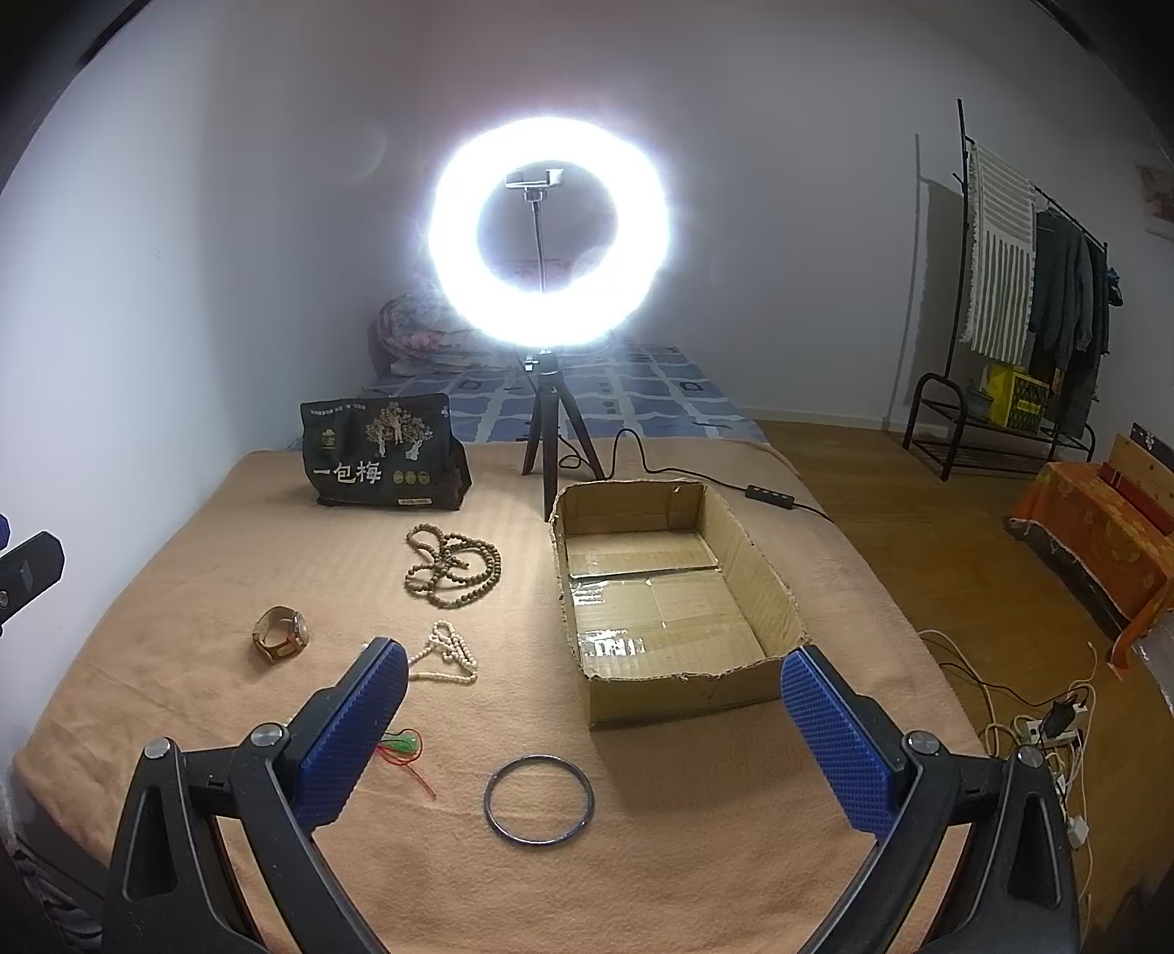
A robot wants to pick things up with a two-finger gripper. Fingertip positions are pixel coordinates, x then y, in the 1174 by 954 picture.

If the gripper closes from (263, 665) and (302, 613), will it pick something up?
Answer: Yes

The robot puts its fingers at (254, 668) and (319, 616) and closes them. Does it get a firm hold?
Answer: Yes

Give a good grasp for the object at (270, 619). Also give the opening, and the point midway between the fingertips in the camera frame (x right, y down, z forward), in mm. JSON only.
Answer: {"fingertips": [[249, 655], [313, 617]], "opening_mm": 79, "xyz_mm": [-290, 119, 339]}

